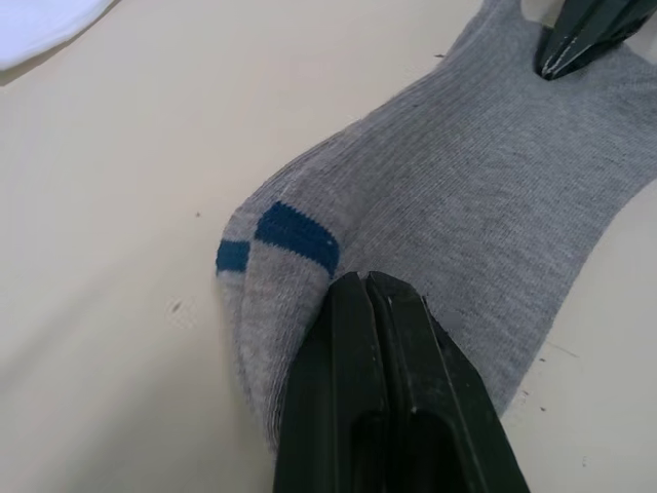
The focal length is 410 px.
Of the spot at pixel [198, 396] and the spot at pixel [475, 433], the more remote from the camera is the spot at pixel [198, 396].
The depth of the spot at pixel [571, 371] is 3.7 inches.
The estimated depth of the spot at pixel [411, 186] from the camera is 4.3 inches.
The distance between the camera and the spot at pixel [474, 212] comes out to 4.3 inches.
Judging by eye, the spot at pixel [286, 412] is 2.4 inches from the camera.
